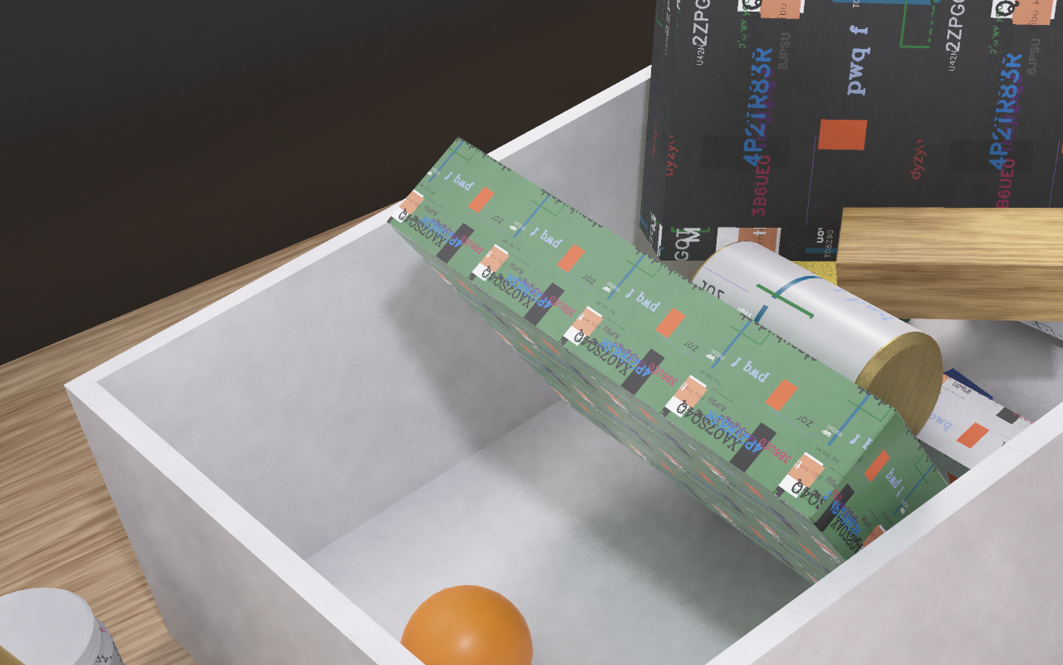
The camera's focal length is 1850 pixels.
Need depth of the box near (x=671, y=367) from the camera.
[A] 1695 millimetres
[B] 1126 millimetres
[C] 748 millimetres
[D] 2551 millimetres
C
Estimate how far the spot at pixel (x=81, y=332) lies from the spot at pixel (x=702, y=302) in the physical scene.
[A] 5025 millimetres
[B] 2560 millimetres
[C] 664 millimetres
[D] 1304 millimetres
C
From the camera, how far is the spot at pixel (x=1006, y=401)?
[A] 2243 millimetres
[B] 1021 millimetres
[C] 4925 millimetres
B
How far off is the spot at pixel (x=81, y=332) from whoever took this picture?
[A] 1297 millimetres
[B] 605 millimetres
A
